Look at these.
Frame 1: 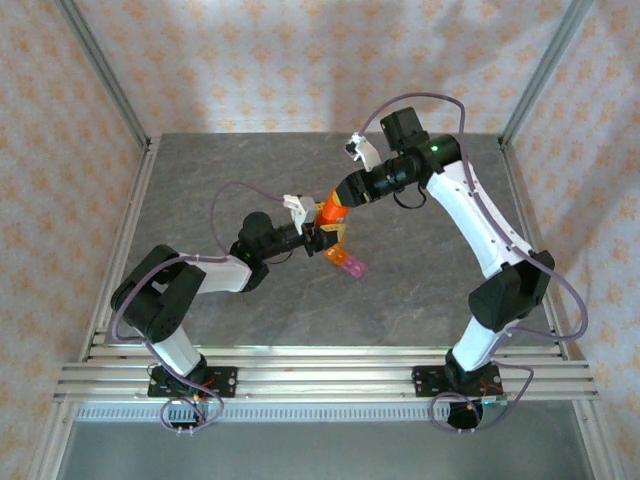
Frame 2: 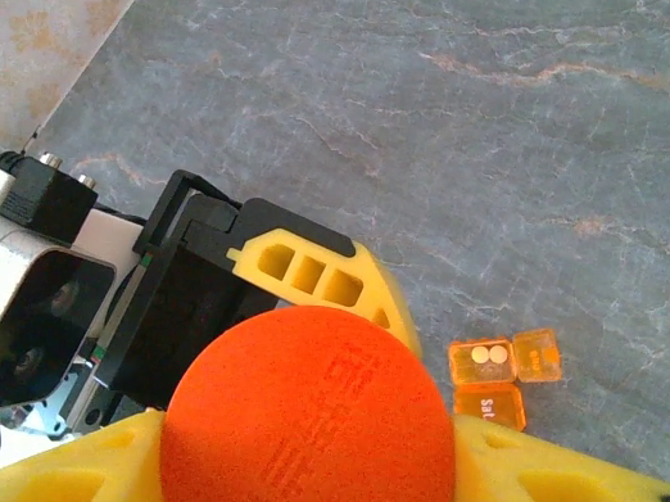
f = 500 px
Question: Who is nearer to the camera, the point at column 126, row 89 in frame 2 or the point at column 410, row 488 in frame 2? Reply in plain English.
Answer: The point at column 410, row 488 in frame 2 is the nearer one.

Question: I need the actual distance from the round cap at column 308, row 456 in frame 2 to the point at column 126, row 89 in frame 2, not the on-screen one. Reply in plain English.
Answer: 57.1 cm

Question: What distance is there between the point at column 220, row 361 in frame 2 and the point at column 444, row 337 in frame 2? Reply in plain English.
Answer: About 28.8 cm apart.

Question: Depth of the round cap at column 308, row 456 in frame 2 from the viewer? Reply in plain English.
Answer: The camera is 8.0 cm from the round cap at column 308, row 456 in frame 2.

